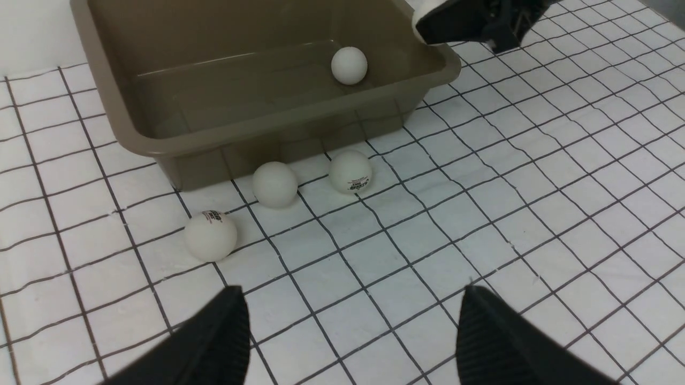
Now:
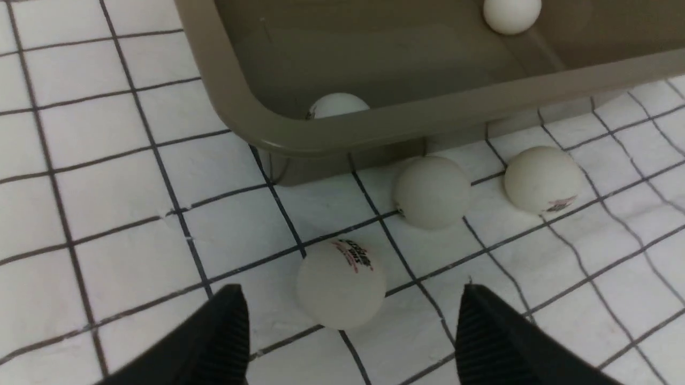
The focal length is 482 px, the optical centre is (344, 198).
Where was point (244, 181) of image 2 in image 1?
[160, 191]
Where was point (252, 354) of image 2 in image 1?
[159, 280]
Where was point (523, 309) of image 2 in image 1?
[334, 248]
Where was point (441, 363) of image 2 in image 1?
[275, 279]
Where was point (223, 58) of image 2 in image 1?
[127, 118]
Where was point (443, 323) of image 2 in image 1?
[280, 257]
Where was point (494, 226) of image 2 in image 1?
[324, 204]
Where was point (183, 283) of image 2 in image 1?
[121, 247]
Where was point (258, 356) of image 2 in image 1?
[163, 280]
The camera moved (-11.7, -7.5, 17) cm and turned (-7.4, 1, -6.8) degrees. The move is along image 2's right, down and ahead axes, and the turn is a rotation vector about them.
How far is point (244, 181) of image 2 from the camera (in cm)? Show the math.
In image 1: (160, 191)
Lens distortion: small
Corrected for the turn = (160, 191) rotated by (7.4, -1, 6.8) degrees = (154, 105)
Disparity in x = 154 - 244 = -90 px
Pixels from centre = 154 - 344 = -190 px
Depth = (focal length × move right - pixels from centre × move ahead) / disparity = (482 × (-11.7) - (-190) × 17) / (-90) = (-5639.4 - (-3230)) / (-90) = -2409.4 / (-90) = 26.8 cm
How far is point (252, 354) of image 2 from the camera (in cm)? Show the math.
In image 1: (159, 280)
Lens distortion: small
Corrected for the turn = (159, 280) rotated by (7.4, -1, 6.8) degrees = (147, 195)
Disparity in y = 195 - 354 = -159 px
Pixels from centre = 195 - 198 = -3 px
Depth = (focal length × move down - pixels from centre × move ahead) / disparity = (482 × (-7.5) - (-3) × 17) / (-159) = (-3615 - (-51)) / (-159) = -3564 / (-159) = 22.4 cm
